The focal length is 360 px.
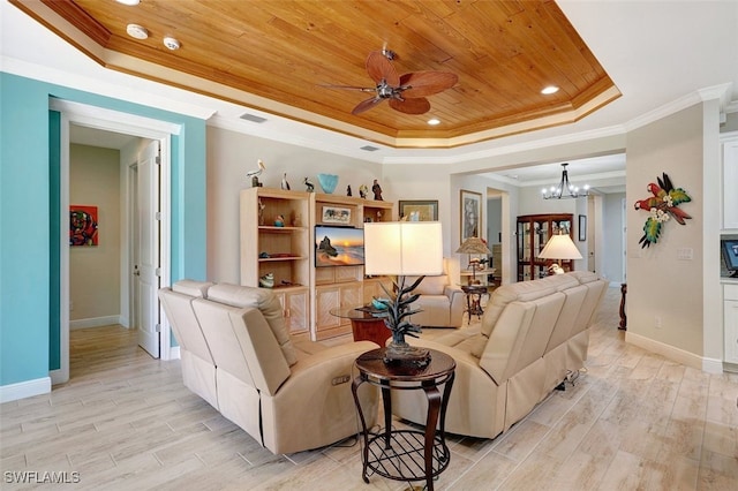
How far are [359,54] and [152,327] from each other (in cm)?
360

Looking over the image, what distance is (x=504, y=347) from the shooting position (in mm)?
2074

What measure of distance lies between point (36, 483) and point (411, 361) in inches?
82.5

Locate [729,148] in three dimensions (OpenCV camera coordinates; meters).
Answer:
(3.64, -0.98, 3.65)

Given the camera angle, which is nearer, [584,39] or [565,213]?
[584,39]

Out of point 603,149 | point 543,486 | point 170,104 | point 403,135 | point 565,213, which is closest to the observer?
point 543,486

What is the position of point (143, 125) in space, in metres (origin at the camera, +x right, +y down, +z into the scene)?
(-2.27, -1.21, 3.65)

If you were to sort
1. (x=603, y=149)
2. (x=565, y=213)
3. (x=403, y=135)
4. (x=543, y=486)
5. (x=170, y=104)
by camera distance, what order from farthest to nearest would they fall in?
(x=565, y=213) → (x=403, y=135) → (x=603, y=149) → (x=170, y=104) → (x=543, y=486)

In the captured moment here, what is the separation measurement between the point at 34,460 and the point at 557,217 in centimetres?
908

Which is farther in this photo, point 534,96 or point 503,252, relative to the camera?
point 503,252

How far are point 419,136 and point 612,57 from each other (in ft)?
9.80

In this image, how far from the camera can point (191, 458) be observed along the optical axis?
214 centimetres

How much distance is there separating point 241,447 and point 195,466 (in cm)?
27

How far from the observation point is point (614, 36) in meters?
2.57

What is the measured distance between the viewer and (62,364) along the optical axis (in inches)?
128

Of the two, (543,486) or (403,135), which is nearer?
(543,486)

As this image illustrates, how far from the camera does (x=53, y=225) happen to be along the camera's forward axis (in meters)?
3.19

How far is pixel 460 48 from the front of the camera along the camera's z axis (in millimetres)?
3084

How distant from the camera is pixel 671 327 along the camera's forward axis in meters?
3.88

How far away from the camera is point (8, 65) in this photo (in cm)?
284

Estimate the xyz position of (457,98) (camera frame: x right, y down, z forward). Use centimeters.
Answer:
(103, -172, 423)

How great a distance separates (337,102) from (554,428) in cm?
388

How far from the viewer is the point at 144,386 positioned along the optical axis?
10.4ft
